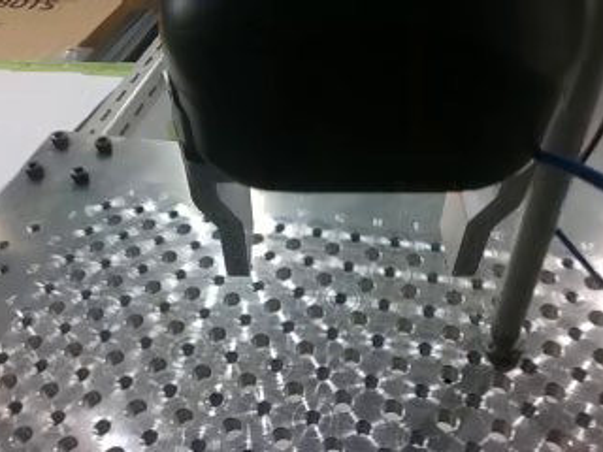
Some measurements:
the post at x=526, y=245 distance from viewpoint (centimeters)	19.5
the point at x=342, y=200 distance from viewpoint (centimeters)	30.9
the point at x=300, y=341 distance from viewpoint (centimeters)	24.7
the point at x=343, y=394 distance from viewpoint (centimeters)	22.8
